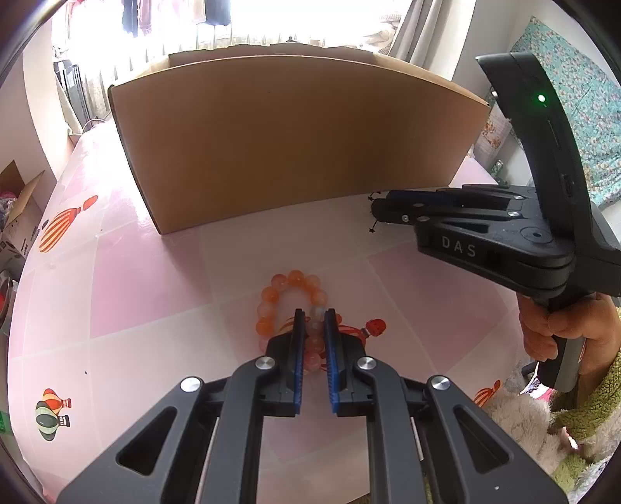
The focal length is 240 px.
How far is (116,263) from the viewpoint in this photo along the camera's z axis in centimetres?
13.1

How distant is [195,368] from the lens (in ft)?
0.342

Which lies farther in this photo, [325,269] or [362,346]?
[325,269]

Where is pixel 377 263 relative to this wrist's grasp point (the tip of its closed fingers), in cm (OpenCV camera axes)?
(4.5, -3.3, 2.5)

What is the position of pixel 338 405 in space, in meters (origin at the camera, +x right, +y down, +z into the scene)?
(0.008, 0.044, 0.063)

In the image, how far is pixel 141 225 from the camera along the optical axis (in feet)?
0.500

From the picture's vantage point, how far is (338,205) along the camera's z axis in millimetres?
184

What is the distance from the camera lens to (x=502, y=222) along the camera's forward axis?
9.6cm

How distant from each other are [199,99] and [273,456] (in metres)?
0.174

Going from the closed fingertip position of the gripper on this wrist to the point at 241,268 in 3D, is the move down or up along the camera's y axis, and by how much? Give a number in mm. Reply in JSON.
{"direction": "up", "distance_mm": 30}

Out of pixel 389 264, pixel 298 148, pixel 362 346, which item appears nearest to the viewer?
pixel 362 346

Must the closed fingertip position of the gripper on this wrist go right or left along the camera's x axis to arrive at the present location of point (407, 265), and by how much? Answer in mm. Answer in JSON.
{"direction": "right", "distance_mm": 68}

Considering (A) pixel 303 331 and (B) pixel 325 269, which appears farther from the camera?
(B) pixel 325 269

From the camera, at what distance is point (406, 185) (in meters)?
0.206

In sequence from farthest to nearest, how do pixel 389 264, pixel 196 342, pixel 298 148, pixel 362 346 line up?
pixel 389 264 → pixel 298 148 → pixel 196 342 → pixel 362 346

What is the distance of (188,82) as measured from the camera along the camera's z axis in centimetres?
7.6

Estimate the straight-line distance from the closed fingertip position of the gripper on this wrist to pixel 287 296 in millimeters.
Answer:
20

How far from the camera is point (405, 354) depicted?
12.1 cm

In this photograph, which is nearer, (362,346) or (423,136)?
(362,346)

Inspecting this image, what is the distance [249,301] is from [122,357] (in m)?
0.088

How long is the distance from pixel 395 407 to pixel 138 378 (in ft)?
0.415

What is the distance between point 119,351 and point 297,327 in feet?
0.359

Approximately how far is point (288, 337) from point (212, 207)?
10.3cm

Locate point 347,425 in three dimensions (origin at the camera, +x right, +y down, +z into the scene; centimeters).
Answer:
(1.8, 8.1, 9.7)

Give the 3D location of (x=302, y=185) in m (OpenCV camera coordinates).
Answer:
(-0.006, -0.054, 0.164)

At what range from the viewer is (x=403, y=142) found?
15.6cm

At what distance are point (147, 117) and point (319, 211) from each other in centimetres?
13.4
